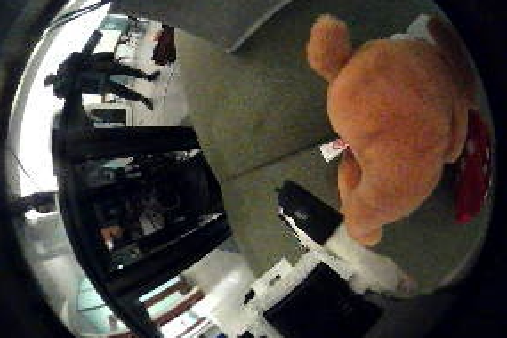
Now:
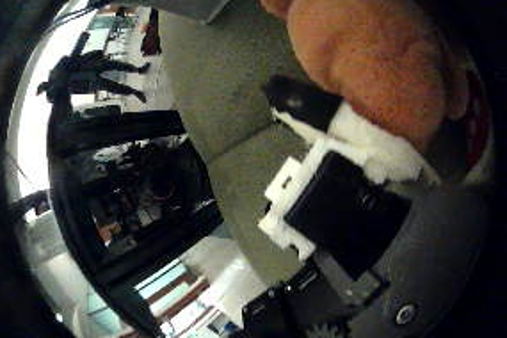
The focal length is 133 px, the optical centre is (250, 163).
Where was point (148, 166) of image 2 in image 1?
[156, 177]
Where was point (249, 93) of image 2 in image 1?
[271, 124]
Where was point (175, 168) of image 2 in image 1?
[182, 180]
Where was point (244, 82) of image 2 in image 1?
[267, 114]
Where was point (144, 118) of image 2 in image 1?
[158, 133]
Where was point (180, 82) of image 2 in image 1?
[198, 102]
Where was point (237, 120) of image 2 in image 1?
[256, 147]
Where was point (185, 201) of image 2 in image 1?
[191, 213]
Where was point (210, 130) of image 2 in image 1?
[228, 154]
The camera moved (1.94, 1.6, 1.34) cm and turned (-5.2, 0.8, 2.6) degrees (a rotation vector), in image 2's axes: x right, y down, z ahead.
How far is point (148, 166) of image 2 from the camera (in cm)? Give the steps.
Match in image 1: (156, 177)
Lens distortion: too large to triangulate
Estimated depth ≈ 42.9 cm
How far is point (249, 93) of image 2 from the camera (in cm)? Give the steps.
Match in image 1: (271, 124)
Lens distortion: too large to triangulate
Estimated depth ≈ 13.1 cm
